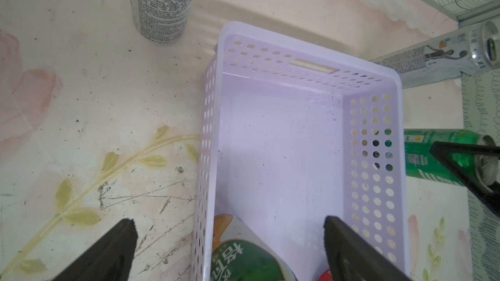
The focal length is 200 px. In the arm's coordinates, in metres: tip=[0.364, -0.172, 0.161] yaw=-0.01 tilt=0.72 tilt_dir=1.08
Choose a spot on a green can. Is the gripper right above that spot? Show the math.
Green can: at (423, 166)
Spot straight below the gripper: (183, 184)
Offset right in the picture ≈ 0.296 m
Offset up in the picture ≈ 0.014 m
Picture right, in the arm's axes = (cos(yaw), sin(yaw)) = (cos(-0.01), sin(-0.01)) = (1.000, -0.010)
Picture up, in the arm's axes = (-sin(yaw), cos(yaw)) = (0.010, 1.000)
Move = offset right · picture right + offset up · picture up = 0.296 · (1.000, -0.010) + 0.014 · (0.010, 1.000) = (0.296, 0.011) m
Goal = tip + move = (0.364, -0.172) + (0.296, 0.011) = (0.660, -0.161) m
Distance to move = √(0.296² + 0.011²) = 0.296 m
Lined up (within 0.02 m)? 0.296 ≥ 0.02, so no
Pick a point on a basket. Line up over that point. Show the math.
Basket: at (302, 144)
Spot straight below the gripper: (183, 184)
Offset right in the picture ≈ 0.173 m
Offset up in the picture ≈ 0.043 m
Picture right, in the arm's axes = (cos(yaw), sin(yaw)) = (cos(-0.01), sin(-0.01)) = (1.000, -0.010)
Picture up, in the arm's axes = (-sin(yaw), cos(yaw)) = (0.010, 1.000)
Move = offset right · picture right + offset up · picture up = 0.173 · (1.000, -0.010) + 0.043 · (0.010, 1.000) = (0.173, 0.041) m
Goal = tip + move = (0.364, -0.172) + (0.173, 0.041) = (0.537, -0.131) m
Distance to move = √(0.173² + 0.041²) = 0.178 m
Lined up to begin with (within 0.02 m)? 0.178 ≥ 0.02, so no
